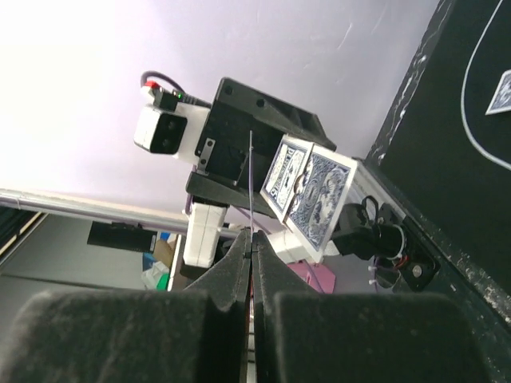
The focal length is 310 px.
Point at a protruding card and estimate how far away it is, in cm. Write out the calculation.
Location: (293, 152)
Edge pixels: (271, 207), (298, 139)
Size in pixels = sqrt((298 - 271)^2 + (207 - 139)^2) = 73 px
True size: about 6.2 cm
Depth = focal length * true size / size in pixels = 310 * 6.2 / 73 = 26.3 cm
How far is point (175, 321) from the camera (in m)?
0.031
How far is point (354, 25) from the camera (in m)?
0.676
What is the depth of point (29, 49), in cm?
65.9
